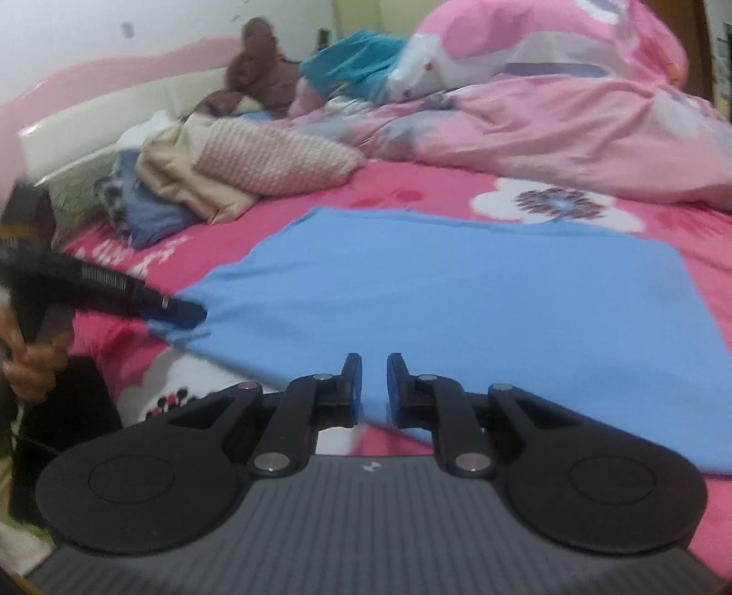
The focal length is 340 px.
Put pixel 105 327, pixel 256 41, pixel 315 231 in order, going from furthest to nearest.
pixel 256 41 → pixel 315 231 → pixel 105 327

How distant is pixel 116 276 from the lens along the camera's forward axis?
18.6 cm

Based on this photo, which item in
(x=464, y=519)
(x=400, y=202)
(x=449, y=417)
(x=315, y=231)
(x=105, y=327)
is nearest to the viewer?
(x=464, y=519)

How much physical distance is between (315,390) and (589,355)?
188mm

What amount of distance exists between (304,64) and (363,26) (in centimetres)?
148.0

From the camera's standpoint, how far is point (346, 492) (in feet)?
0.161

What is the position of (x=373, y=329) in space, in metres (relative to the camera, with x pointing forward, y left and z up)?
(0.252, -0.001, -0.036)

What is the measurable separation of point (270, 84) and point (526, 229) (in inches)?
46.66

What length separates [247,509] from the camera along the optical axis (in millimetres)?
43

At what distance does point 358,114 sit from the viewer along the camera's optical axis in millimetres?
855

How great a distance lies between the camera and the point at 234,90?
115.5cm

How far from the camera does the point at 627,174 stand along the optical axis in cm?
41.0

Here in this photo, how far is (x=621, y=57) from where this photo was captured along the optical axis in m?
0.457

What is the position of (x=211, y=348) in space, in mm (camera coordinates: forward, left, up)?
(255, 131, -56)

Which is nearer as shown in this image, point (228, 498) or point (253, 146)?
point (228, 498)

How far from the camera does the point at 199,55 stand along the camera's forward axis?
112.4 cm

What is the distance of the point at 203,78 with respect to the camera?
1136 mm

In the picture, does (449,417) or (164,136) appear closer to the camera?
(449,417)

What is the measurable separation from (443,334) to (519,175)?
405mm

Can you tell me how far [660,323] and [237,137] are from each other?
0.653 metres

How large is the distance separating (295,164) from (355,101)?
1.369 ft

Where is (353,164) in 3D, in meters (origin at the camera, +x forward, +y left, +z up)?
(0.652, 0.036, 0.229)

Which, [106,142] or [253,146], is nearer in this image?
[253,146]
